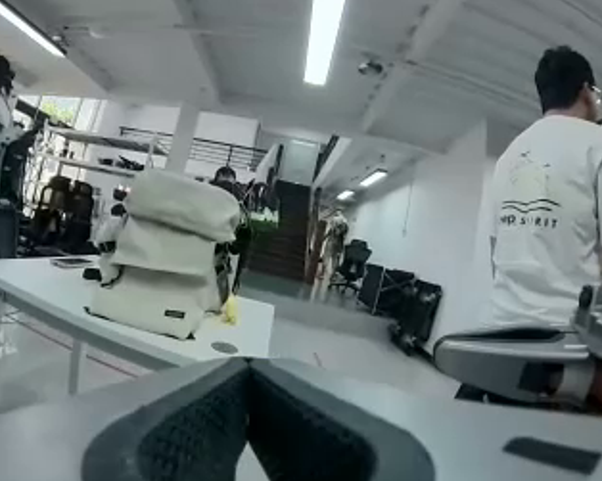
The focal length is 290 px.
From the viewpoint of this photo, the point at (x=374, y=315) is 4.201m away.
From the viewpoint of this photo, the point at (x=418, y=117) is 3.538m away.
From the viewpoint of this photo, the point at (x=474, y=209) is 3.271m away.
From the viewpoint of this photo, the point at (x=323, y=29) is 1.713m away.
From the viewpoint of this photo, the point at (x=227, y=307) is 0.783m away.
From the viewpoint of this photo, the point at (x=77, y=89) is 3.139m away.
